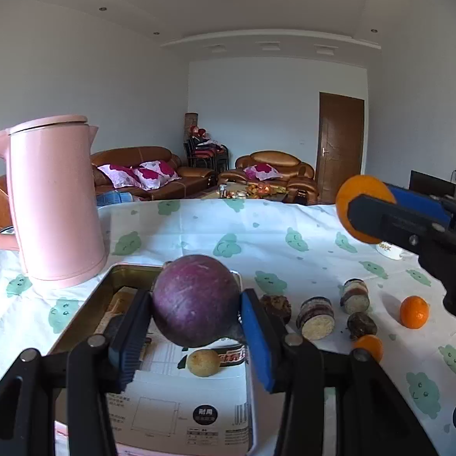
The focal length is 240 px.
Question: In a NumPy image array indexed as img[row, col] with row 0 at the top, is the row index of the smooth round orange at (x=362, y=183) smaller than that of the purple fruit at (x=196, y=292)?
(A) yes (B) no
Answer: (A) yes

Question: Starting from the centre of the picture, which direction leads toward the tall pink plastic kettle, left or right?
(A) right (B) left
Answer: (B) left

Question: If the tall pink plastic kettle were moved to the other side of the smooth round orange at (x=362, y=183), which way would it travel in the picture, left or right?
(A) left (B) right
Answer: (B) right

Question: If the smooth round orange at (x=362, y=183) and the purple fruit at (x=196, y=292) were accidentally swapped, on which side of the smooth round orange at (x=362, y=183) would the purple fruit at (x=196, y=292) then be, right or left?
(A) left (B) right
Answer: (B) right

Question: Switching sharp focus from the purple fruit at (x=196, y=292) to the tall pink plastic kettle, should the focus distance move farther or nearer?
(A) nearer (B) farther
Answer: (B) farther

